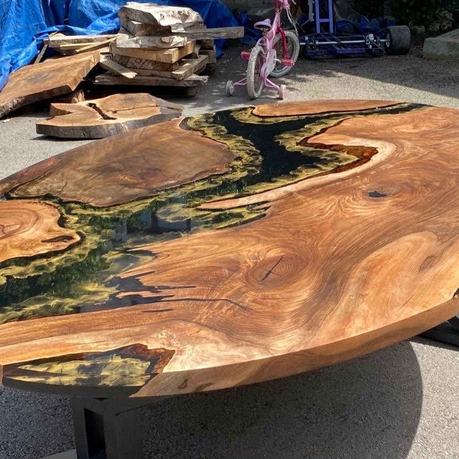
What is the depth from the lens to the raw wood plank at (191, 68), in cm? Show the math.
Edges: (169, 74), (208, 59)
Actual span parallel to the image plane ≈ 33.4 cm
Span in pixels = √((208 − 169)² + (74 − 59)²) = 42 px
Focal length ≈ 800 px
Distance = focal length × actual span ÷ span in pixels = 800 × 33.4 ÷ 42 = 636.2 cm
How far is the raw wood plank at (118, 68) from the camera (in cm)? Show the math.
Edges: (99, 61), (137, 73)
Actual span parallel to the image plane ≈ 31.0 cm
Span in pixels = √((137 − 99)² + (73 − 61)²) = 40 px
Distance = focal length × actual span ÷ span in pixels = 800 × 31.0 ÷ 40 = 620.0 cm
